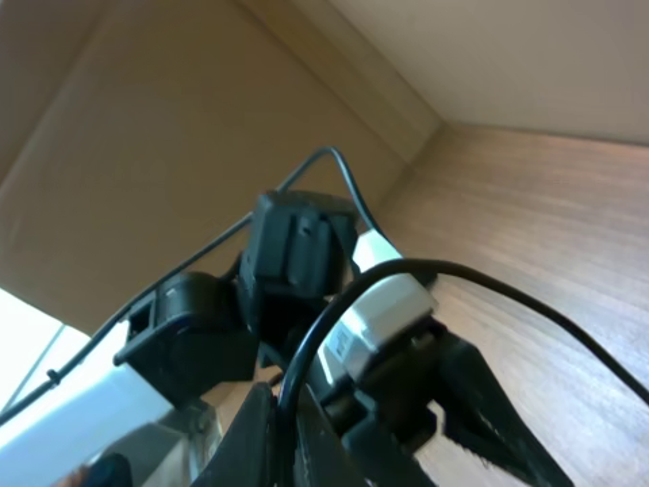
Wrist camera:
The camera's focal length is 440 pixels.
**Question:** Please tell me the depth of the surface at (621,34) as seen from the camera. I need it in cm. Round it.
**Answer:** Around 43 cm.

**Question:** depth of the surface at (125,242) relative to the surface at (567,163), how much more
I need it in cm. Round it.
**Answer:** Just about 19 cm.

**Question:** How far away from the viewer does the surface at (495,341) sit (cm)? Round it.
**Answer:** Somewhere near 55 cm.

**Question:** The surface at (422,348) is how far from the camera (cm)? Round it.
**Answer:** Roughly 24 cm.

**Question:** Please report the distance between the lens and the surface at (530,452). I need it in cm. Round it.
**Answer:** About 21 cm.

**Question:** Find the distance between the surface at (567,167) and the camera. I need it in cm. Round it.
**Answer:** 61 cm, roughly.

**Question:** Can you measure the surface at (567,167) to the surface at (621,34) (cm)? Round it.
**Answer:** They're about 21 cm apart.

